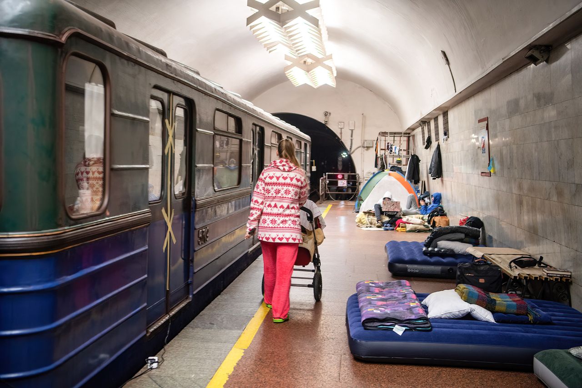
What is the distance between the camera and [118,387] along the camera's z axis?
11.3 feet

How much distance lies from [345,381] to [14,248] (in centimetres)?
253

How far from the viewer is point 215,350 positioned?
4.32 meters

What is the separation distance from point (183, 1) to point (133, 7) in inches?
41.2

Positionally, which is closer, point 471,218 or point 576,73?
point 576,73

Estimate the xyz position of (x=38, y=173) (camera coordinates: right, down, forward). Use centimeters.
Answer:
(-134, -11, 258)

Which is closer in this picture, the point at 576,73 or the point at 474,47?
the point at 576,73

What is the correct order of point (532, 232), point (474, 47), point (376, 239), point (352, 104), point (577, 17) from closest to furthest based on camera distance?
1. point (577, 17)
2. point (532, 232)
3. point (474, 47)
4. point (376, 239)
5. point (352, 104)

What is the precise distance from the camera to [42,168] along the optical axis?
8.52 feet

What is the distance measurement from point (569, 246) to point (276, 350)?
325 centimetres

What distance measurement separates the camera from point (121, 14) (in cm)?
830

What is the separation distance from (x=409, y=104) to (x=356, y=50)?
2.93 meters

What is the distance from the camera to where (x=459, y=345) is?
400 cm

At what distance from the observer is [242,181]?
7.38 meters

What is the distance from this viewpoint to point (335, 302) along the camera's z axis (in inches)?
233

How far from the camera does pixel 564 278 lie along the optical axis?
5.08m

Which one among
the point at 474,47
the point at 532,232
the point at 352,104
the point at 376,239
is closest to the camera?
the point at 532,232

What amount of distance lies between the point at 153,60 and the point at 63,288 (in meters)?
2.01

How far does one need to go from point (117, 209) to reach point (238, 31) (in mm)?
9494

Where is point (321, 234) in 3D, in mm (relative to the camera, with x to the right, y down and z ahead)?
(368, 490, 5832)

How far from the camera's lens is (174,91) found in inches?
171

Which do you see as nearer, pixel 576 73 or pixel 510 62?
pixel 576 73

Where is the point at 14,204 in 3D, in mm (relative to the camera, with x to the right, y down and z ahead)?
(-1448, 57, 2553)
